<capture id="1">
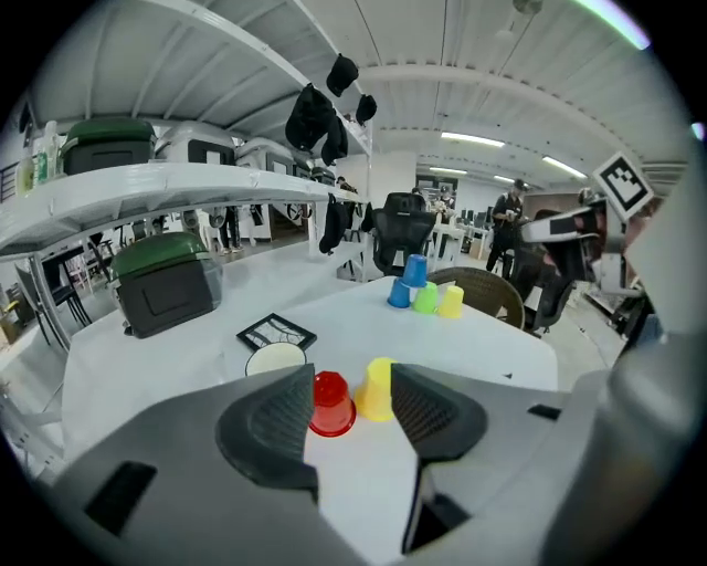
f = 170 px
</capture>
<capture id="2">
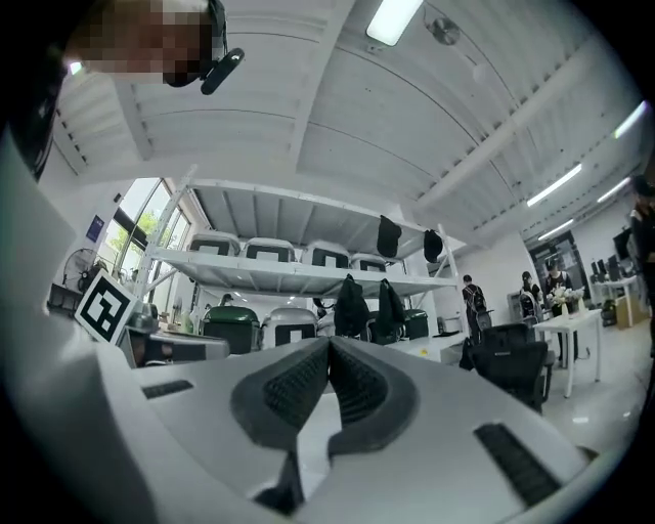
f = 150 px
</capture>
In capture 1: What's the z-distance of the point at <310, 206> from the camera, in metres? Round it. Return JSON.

{"result_m": 1.6}

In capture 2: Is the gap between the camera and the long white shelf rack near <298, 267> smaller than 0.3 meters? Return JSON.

{"result": false}

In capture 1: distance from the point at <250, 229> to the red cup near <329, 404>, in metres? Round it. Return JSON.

{"result_m": 3.8}

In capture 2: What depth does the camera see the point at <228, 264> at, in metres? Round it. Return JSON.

{"result_m": 0.6}

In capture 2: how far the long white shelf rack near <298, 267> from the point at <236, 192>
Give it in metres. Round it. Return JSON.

{"result_m": 0.6}

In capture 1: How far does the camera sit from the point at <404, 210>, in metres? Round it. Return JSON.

{"result_m": 1.2}

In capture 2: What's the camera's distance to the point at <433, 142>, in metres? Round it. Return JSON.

{"result_m": 1.3}

